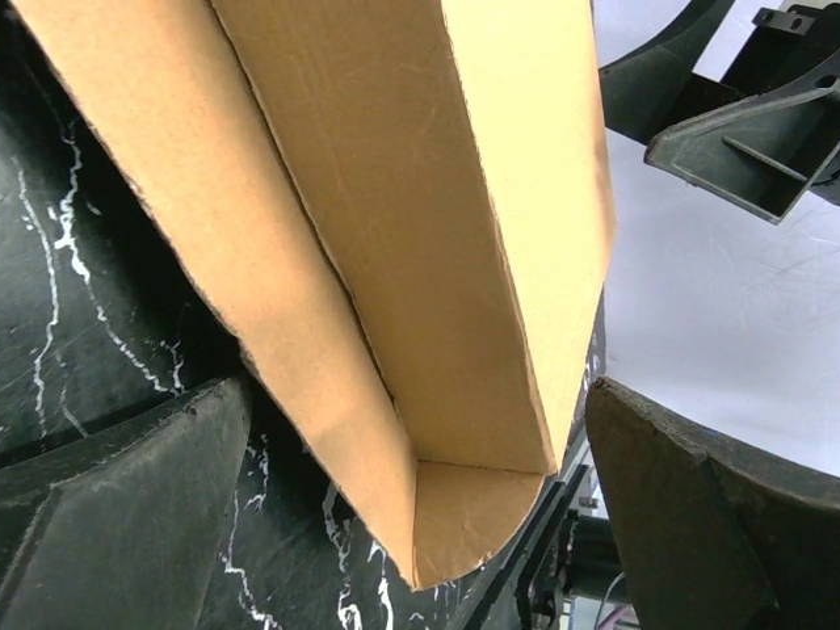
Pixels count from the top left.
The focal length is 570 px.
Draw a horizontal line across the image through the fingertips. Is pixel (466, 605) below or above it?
below
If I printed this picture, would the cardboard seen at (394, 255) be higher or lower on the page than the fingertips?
higher
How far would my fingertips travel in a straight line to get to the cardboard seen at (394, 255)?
1.5 inches
